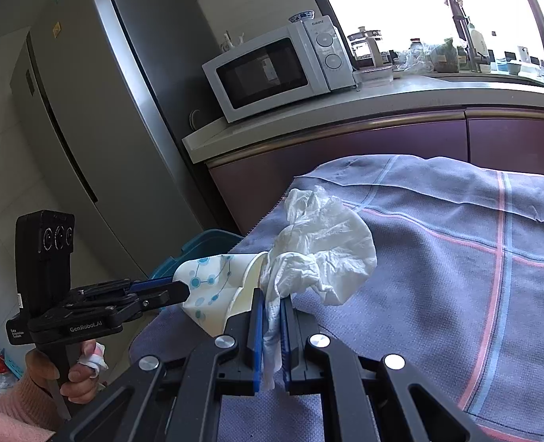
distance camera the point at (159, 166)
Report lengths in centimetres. I'd estimate 61.0 cm.
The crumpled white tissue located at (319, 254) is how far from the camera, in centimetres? That's 12.5 cm.
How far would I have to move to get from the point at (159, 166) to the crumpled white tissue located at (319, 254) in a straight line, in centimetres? The distance is about 61.3 cm.
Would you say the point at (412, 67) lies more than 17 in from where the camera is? yes
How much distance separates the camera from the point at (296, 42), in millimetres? Around 554 mm.
